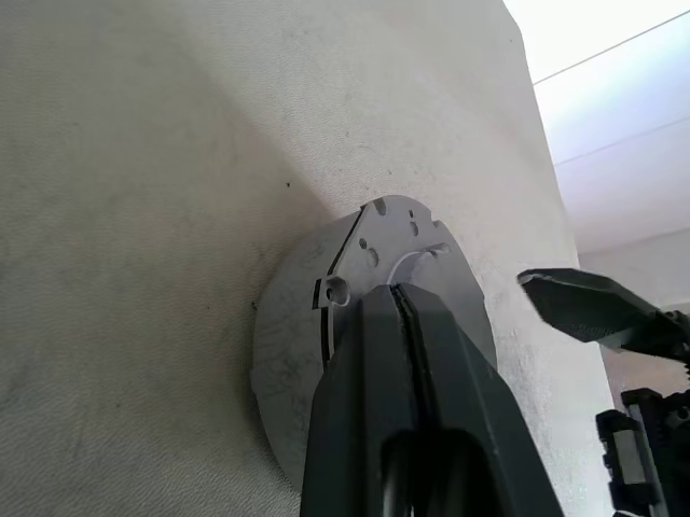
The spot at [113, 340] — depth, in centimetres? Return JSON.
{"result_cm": 9.2}

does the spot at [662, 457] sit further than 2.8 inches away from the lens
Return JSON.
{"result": true}

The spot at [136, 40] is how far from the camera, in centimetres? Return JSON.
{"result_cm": 11.7}

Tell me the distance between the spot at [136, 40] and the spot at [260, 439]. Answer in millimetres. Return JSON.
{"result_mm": 117}

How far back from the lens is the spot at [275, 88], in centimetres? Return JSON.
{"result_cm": 16.0}

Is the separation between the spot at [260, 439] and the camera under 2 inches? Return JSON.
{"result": false}

